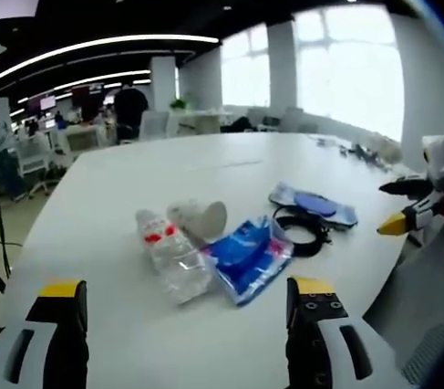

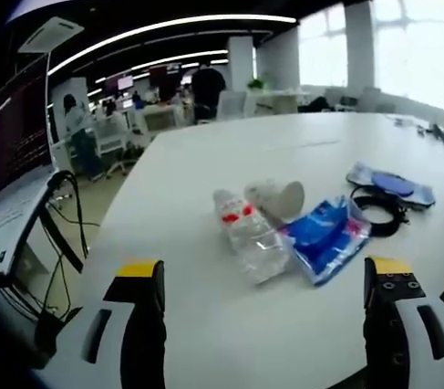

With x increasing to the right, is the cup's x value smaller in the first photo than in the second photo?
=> yes
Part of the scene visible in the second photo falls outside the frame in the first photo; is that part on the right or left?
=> left
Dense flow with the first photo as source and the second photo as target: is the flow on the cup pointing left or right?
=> right
